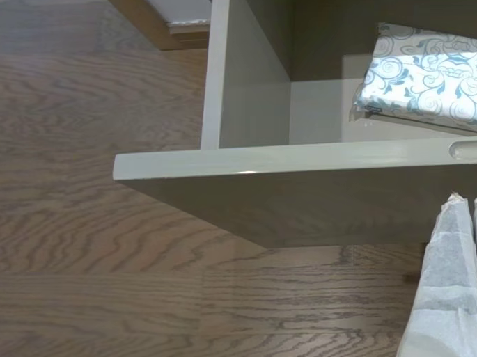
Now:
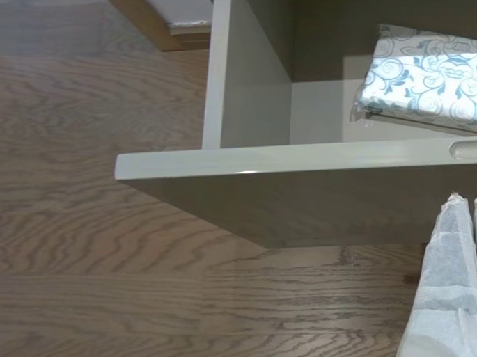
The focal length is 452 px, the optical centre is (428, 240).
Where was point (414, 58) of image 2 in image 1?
[414, 57]
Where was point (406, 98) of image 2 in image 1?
[405, 97]
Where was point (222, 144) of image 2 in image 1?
[221, 144]
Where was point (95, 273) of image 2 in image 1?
[94, 273]
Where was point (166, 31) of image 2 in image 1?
[165, 30]
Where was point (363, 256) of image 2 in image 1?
[363, 255]
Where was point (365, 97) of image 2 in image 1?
[365, 96]
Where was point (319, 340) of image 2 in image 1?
[319, 340]
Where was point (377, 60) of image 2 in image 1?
[376, 60]
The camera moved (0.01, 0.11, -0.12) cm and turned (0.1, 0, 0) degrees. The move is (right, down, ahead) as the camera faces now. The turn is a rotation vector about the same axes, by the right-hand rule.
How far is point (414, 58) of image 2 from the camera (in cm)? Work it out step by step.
In image 1: (414, 57)
Lens distortion: small
With the camera's turn undone = (414, 57) rotated by (-0.1, 0, 0) degrees = (414, 58)
Parallax in x = 414 - 414 = 0 px, too small to triangulate
Depth by eye ≈ 50.1 cm
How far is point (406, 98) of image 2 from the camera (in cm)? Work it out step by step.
In image 1: (405, 97)
Lens distortion: small
With the camera's turn undone = (405, 97) rotated by (-0.1, 0, 0) degrees = (405, 98)
Parallax in x = 405 - 406 = -1 px, too small to triangulate
Depth by eye ≈ 49.0 cm
